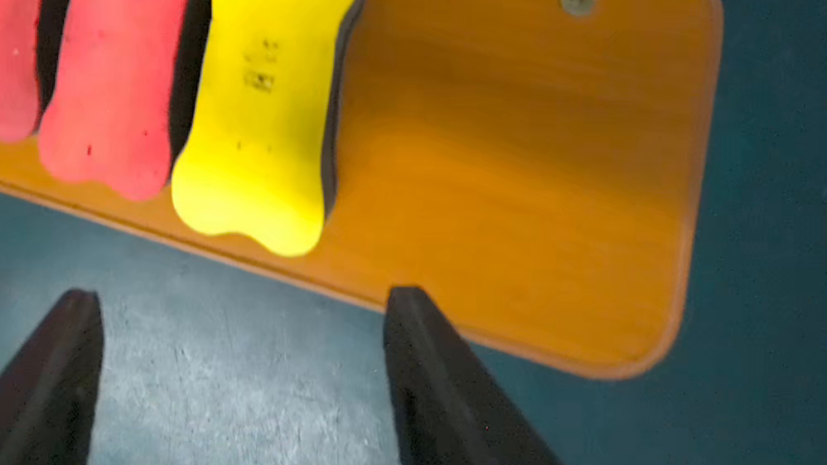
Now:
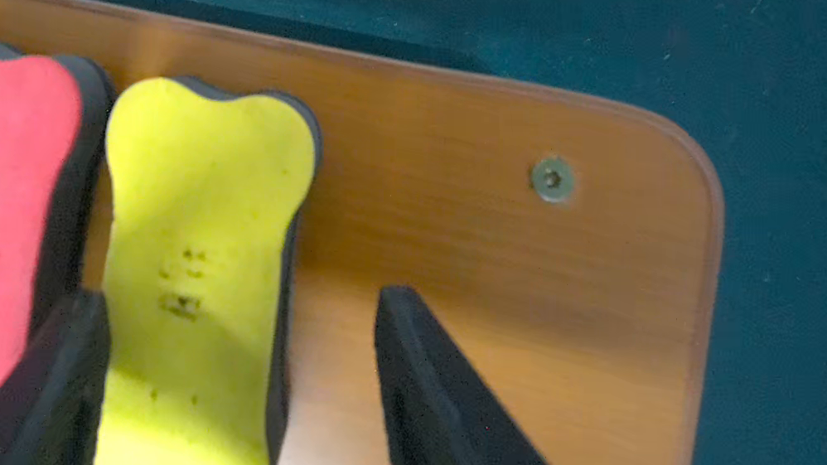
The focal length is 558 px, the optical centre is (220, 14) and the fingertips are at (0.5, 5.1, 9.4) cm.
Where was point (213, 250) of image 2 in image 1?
[284, 41]
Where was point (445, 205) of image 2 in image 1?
[486, 21]
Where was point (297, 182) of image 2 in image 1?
out of view
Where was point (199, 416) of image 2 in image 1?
[272, 161]
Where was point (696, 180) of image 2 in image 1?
out of view
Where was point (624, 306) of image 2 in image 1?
[638, 95]
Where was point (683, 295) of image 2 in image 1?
[688, 86]
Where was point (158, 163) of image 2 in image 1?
out of view
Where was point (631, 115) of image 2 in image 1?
out of view
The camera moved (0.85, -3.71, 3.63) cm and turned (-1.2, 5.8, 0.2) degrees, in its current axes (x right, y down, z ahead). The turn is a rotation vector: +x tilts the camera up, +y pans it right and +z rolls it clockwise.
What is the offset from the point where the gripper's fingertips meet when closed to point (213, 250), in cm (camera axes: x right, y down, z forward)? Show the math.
Match in image 1: (284, 41)
Lens distortion: small
Corrected for the turn = (284, 41) rotated by (1.2, -5.8, -0.2) degrees = (227, 29)
Shift in y = 29 - 250 = -221 px
Pixels from centre = 29 - 14 = 15 px
Depth = (focal length * move down - pixels from centre * move ahead) / shift = (558 * (-3.71) - 15 * 3.63) / (-221) = (-2070.18 - 54.45) / (-221) = -2124.63 / (-221) = 9.6 cm
Right of the camera ~ -0.1 cm
Down from the camera ~ 3.8 cm
From the fingertips = (right, down, depth) - fingertips = (-0.1, 3.8, 9.6) - (0.5, 5.1, 9.4) = (-0.6, -1.3, 0.2) cm
Between the fingers? maybe
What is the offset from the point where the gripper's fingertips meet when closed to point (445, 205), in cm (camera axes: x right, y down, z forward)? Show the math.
Match in image 1: (486, 21)
Lens distortion: small
Corrected for the turn = (486, 21) rotated by (1.2, -5.8, -0.2) degrees = (420, 8)
Shift in y = 8 - 205 = -197 px
Pixels from centre = 8 - 14 = -6 px
Depth = (focal length * move down - pixels from centre * move ahead) / shift = (558 * (-3.71) - (-6) * 3.63) / (-197) = (-2070.18 - (-21.78)) / (-197) = -2048.4 / (-197) = 10.4 cm
Right of the camera ~ 4.2 cm
Down from the camera ~ 3.3 cm
From the fingertips = (right, down, depth) - fingertips = (4.2, 3.3, 10.4) - (0.5, 5.1, 9.4) = (3.7, -1.8, 1.0) cm
Between the fingers? no
